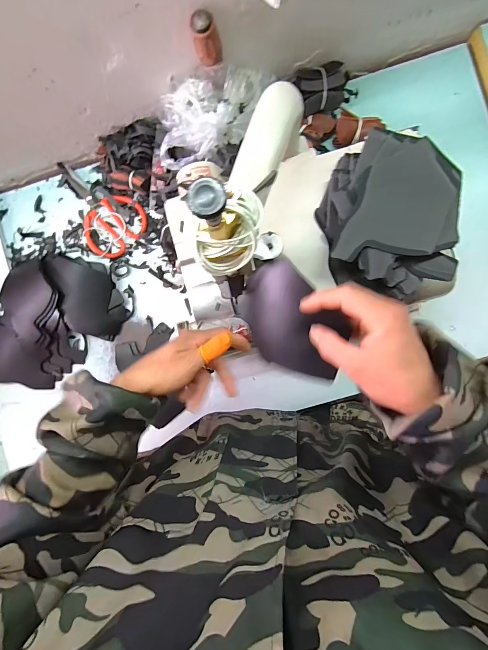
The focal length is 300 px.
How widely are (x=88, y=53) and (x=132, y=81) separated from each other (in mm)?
65

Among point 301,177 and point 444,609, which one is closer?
point 444,609

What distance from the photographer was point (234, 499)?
0.937ft

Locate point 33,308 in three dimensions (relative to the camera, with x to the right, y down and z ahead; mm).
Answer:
(-373, -30, 531)

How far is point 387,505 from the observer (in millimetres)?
309

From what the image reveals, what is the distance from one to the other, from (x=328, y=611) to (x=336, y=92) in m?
0.652

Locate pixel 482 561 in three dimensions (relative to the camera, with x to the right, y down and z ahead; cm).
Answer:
(17.8, 17.7, 22.4)

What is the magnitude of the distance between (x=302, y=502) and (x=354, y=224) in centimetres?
29.4

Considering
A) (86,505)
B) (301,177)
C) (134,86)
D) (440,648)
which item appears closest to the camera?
(440,648)

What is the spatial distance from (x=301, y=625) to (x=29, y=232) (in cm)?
66.7

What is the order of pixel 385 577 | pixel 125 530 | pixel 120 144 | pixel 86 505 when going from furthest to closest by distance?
pixel 120 144 > pixel 86 505 > pixel 125 530 > pixel 385 577

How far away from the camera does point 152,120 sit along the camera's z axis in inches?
19.90

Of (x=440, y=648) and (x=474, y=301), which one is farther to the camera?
(x=474, y=301)

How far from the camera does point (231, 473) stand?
31.6 centimetres

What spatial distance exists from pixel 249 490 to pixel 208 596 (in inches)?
4.17

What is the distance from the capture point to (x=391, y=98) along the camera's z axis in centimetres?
51.2

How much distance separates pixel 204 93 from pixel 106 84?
5.47 inches

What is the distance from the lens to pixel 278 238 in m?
0.389

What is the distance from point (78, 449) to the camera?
282 mm

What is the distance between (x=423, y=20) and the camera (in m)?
0.458

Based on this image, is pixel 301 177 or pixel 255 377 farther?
pixel 255 377

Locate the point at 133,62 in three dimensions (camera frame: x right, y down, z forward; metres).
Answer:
(-0.147, -0.348, 0.397)

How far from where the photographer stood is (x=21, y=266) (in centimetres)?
54.6
